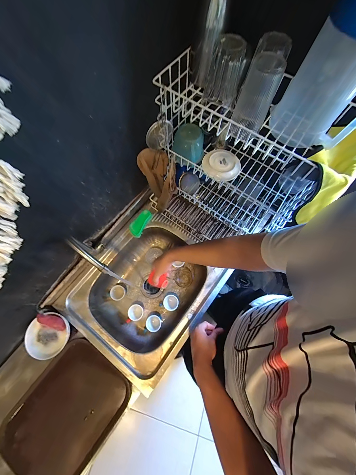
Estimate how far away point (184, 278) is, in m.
0.821
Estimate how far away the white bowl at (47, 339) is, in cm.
69.1
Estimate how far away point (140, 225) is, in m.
0.795
